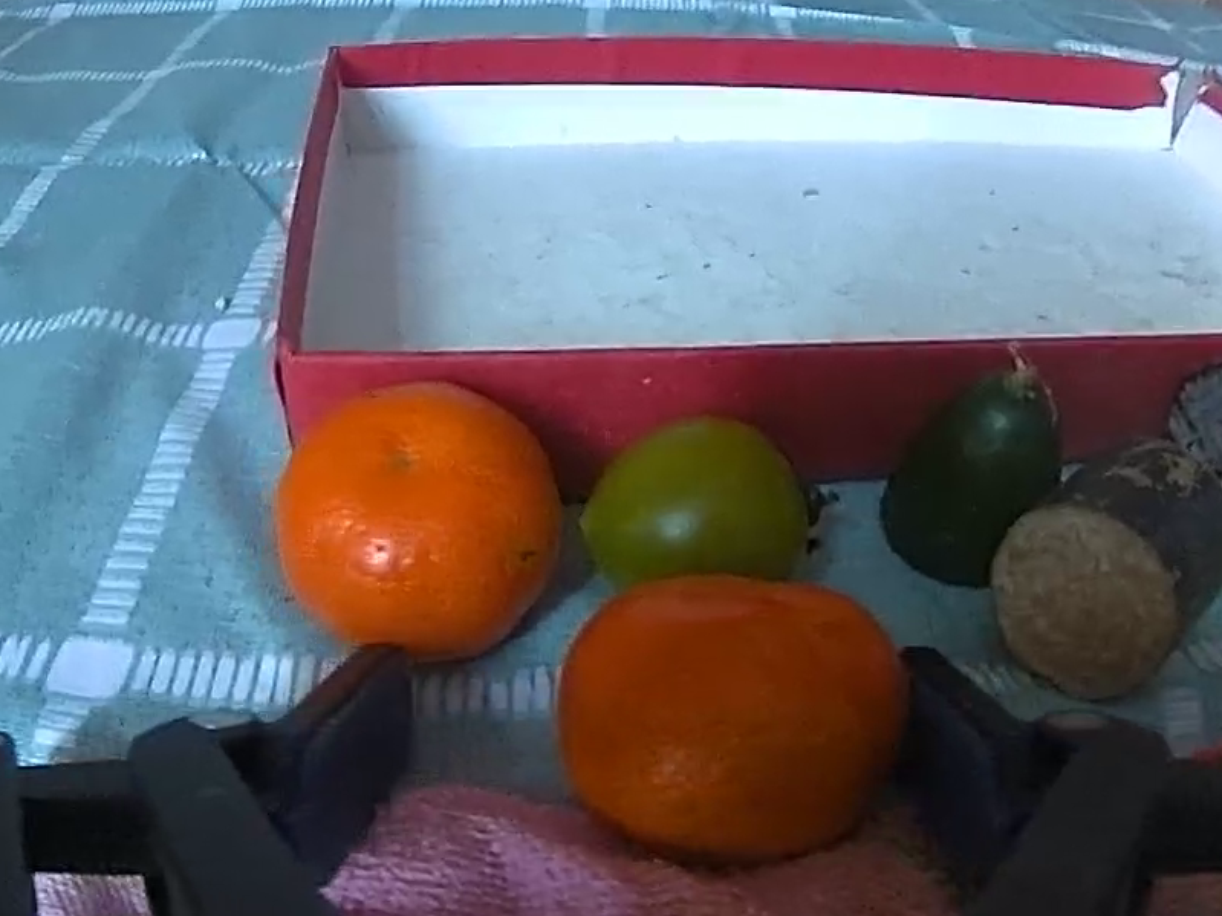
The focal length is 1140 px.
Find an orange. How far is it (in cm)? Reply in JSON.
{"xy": [730, 721], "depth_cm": 13.1}
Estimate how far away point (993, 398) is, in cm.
18.9
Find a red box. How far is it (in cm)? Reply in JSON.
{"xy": [611, 237], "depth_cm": 30.3}
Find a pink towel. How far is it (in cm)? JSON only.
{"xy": [526, 901], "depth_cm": 12.2}
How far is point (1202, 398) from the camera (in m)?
0.21
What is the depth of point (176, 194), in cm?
31.6
